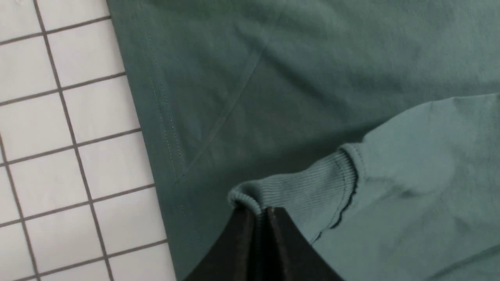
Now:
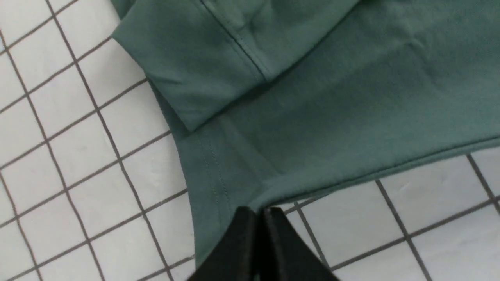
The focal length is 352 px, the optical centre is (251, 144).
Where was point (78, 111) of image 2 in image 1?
[81, 252]
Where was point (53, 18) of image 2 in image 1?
[71, 147]
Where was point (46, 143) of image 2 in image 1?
[36, 275]
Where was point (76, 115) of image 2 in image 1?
[79, 255]
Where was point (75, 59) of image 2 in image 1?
[89, 198]
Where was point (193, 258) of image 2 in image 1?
out of view
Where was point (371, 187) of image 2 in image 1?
out of view
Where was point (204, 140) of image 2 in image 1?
out of view
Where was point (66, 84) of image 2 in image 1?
[73, 221]
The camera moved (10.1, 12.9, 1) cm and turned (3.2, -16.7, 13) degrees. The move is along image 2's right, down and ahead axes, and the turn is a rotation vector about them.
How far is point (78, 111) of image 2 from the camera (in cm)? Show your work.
Match in image 1: (81, 252)
Lens distortion: small
Without the rotation = (81, 252) rotated by (-3.2, 16.7, -13) degrees = (220, 287)
Shift in y = 287 - 111 = 176 px
Pixels from centre = 287 - 144 = 143 px
Depth = (focal length * move down - pixels from centre * move ahead) / shift = (352 * 12.9 - 143 * 1) / 176 = (4540.8 - 143) / 176 = 4397.8 / 176 = 25.0 cm
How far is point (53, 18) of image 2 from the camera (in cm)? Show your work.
Match in image 1: (71, 147)
Lens distortion: small
Without the rotation = (71, 147) rotated by (-3.2, 16.7, -13) degrees = (192, 191)
Shift in y = 191 - 18 = 173 px
Pixels from centre = 191 - 144 = 47 px
Depth = (focal length * move down - pixels from centre * move ahead) / shift = (352 * 12.9 - 47 * 1) / 173 = (4540.8 - 47) / 173 = 4493.8 / 173 = 26.0 cm
